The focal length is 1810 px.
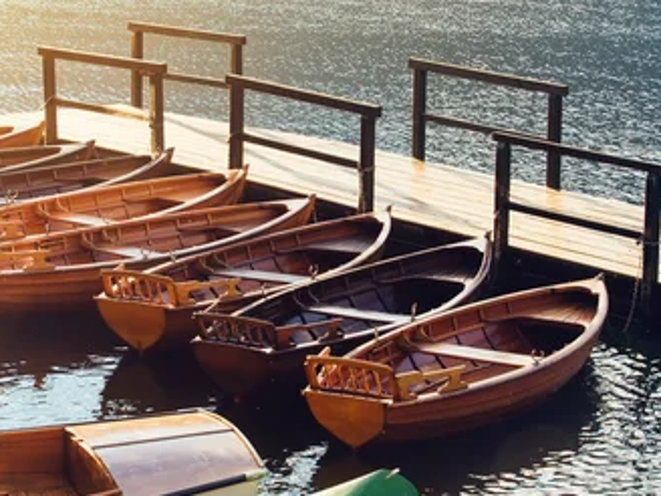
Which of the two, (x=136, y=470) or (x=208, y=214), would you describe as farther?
(x=208, y=214)

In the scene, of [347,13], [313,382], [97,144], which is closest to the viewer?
[313,382]

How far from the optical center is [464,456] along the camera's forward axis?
16586 mm

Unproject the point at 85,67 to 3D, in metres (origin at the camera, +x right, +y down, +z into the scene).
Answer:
(-5.91, -4.35, 43.60)

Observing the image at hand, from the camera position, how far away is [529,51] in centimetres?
4428

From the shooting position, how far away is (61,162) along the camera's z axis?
2455 centimetres

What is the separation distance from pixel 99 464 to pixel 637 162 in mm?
8126

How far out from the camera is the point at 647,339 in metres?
19.7

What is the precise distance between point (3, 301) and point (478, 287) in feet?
16.9

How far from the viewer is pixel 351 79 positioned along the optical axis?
131 ft

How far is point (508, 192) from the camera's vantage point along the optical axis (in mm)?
20604

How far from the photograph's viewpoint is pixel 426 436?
16.4 metres

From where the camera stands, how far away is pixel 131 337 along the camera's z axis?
18748 mm

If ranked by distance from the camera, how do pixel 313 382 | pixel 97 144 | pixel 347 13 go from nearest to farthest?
pixel 313 382
pixel 97 144
pixel 347 13

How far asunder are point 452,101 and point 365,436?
21.6m

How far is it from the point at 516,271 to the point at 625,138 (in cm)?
1263

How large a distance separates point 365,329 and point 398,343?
1129 millimetres

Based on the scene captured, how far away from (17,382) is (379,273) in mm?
4006

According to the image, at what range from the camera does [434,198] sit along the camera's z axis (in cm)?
2289

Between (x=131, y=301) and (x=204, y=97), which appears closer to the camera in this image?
(x=131, y=301)

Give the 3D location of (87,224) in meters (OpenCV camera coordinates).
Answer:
(-2.90, -0.28, 21.57)

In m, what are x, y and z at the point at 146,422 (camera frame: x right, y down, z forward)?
(-1.44, 1.36, 14.17)
